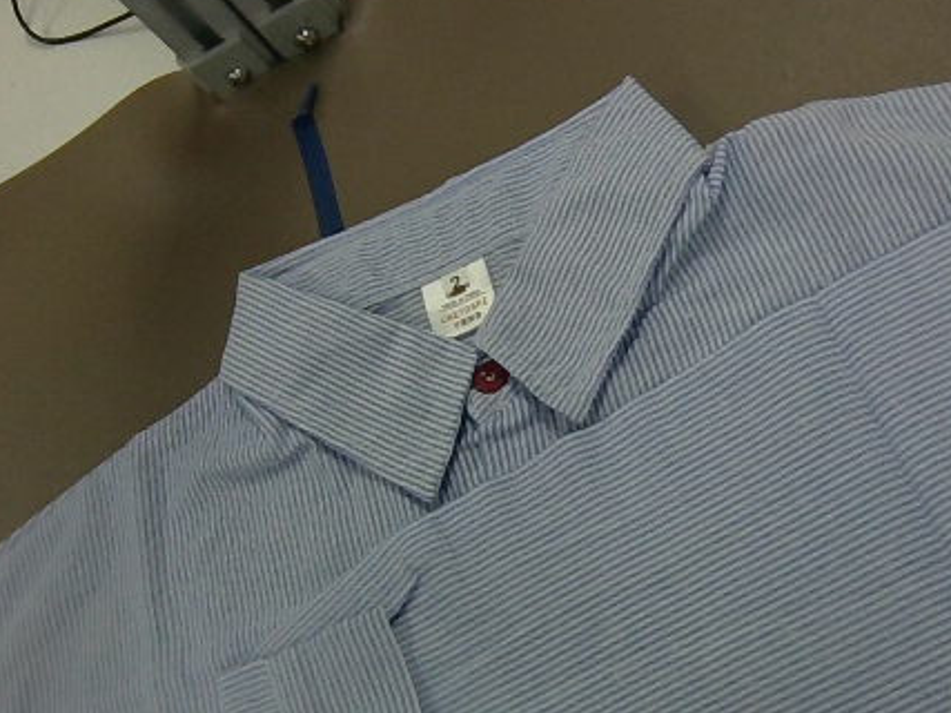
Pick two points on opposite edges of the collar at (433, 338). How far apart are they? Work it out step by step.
Real span ≈ 15.5 cm
Edge pixels: (281, 415), (673, 217)
Span in the image = √((673 − 281)² + (415 − 217)²) = 439 px
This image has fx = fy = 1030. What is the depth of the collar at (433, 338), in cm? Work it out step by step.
Depth = focal length × real span / span in the image = 1030 × 15.5 / 439 = 36.4 cm
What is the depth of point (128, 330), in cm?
41.9
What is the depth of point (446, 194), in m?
0.382
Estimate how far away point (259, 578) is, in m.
0.362
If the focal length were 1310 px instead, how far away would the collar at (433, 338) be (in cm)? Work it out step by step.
Depth = focal length × real span / span in the image = 1310 × 15.5 / 439 = 46.3 cm
